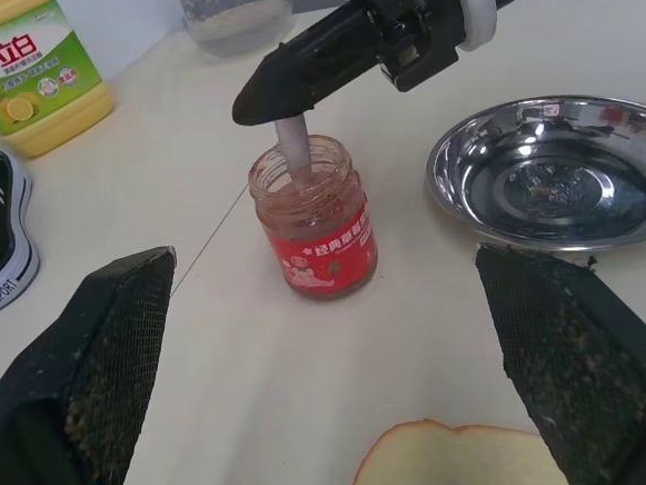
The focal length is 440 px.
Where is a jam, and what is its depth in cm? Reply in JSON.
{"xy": [314, 221], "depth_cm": 21.3}
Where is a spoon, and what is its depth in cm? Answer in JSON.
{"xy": [296, 150], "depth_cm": 21.4}
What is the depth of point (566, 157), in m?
0.27
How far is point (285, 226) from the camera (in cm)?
21.5
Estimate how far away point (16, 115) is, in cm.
53.1
